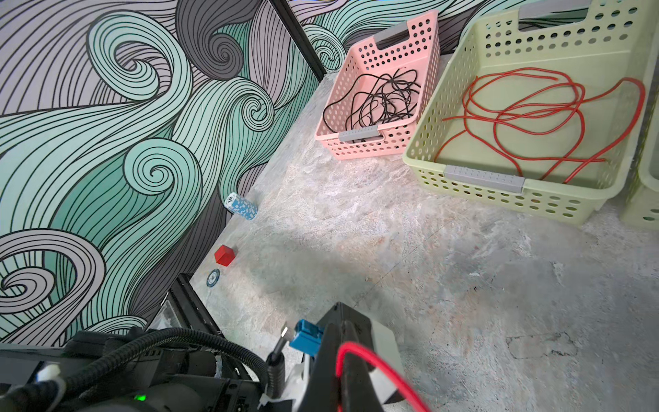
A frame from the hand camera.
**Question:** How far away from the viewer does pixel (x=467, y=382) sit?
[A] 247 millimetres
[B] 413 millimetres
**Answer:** A

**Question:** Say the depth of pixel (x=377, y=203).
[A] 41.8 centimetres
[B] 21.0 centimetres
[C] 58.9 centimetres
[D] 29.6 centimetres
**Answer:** A

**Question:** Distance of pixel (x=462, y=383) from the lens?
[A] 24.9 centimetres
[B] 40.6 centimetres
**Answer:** A

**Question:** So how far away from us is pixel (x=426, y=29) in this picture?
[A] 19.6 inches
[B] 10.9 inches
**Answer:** A

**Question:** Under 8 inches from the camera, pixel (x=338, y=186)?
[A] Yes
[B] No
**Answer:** B

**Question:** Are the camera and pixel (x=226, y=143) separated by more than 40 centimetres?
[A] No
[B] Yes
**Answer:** B

